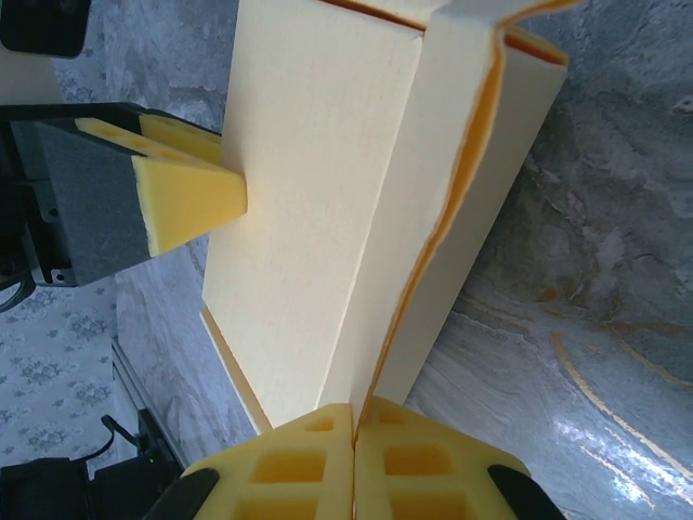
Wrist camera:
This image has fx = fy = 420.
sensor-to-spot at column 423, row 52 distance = 7.5 cm
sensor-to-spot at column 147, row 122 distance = 18.8 cm
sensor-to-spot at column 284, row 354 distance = 14.1 cm
